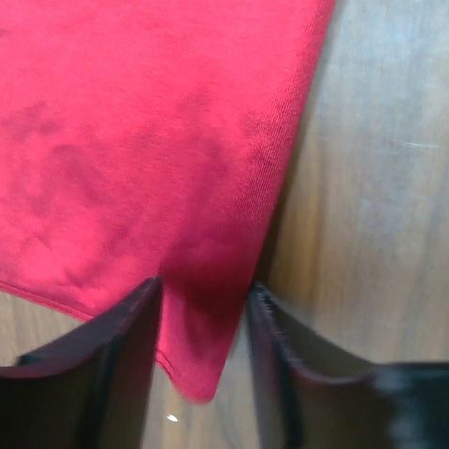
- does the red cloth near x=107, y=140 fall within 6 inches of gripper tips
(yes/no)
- Yes.
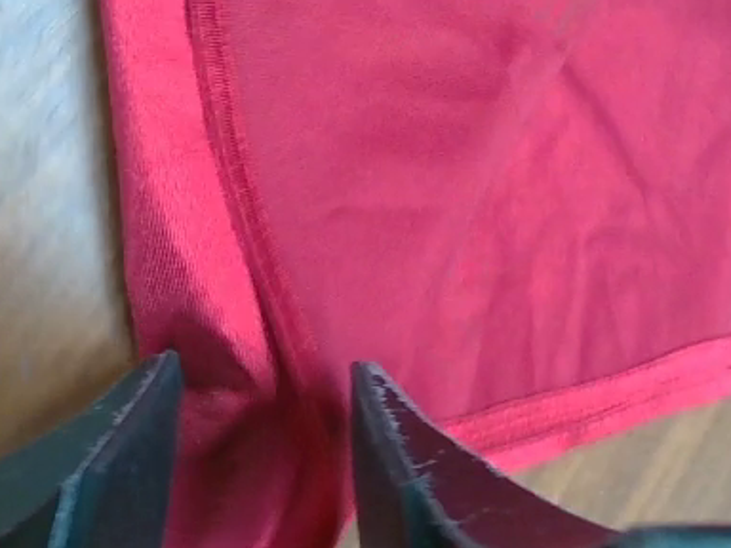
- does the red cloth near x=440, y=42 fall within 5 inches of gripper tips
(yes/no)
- Yes.
